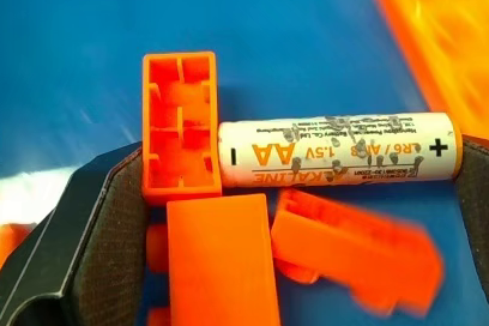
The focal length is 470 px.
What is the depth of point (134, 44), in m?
0.12
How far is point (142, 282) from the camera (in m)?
0.09
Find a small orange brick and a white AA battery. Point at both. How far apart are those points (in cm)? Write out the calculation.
Small orange brick: pixel (181, 124), depth ≈ 9.7 cm
White AA battery: pixel (334, 150), depth ≈ 10.0 cm
Difference in the image plane ≈ 3.3 cm
Depth difference = 10.0 - 9.7 = 0.3 cm
Straight-line distance = √(difference in the image plane² + depth difference²) = √(3.3² + 0.3²) = 3.3 cm
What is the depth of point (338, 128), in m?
0.10
